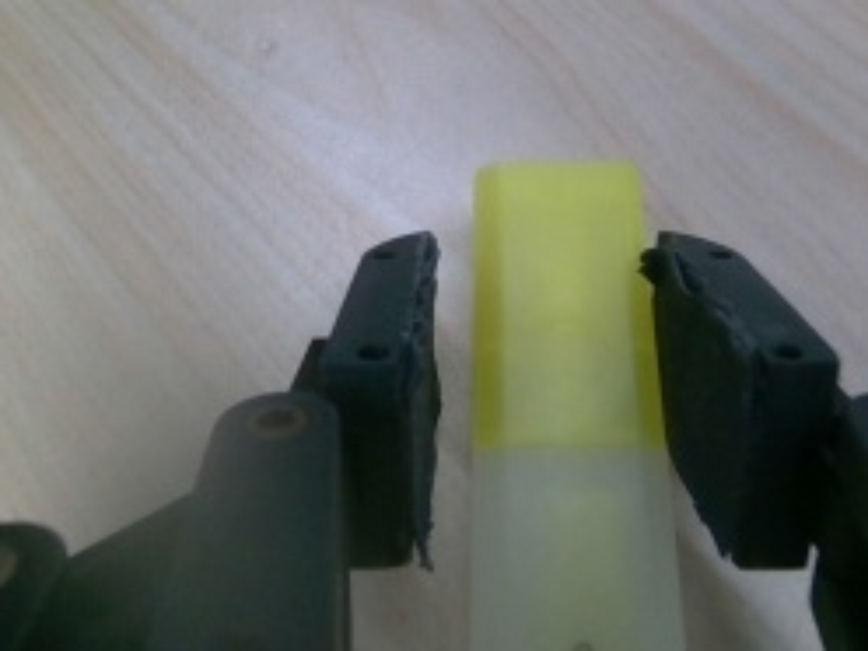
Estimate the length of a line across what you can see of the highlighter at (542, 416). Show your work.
True span ~ 2.1 cm
Edge pixels: (474, 416), (659, 416)
Span in the image = 659 - 474 = 185 px
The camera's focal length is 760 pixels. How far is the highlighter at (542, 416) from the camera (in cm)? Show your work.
Depth = focal length * true span / span in the image = 760 * 2.1 / 185 = 8.6 cm
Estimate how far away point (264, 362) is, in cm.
11.4
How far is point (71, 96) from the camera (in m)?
0.14
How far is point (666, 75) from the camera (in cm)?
13.4
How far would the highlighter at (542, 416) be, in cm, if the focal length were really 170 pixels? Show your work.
Depth = focal length * true span / span in the image = 170 * 2.1 / 185 = 1.9 cm
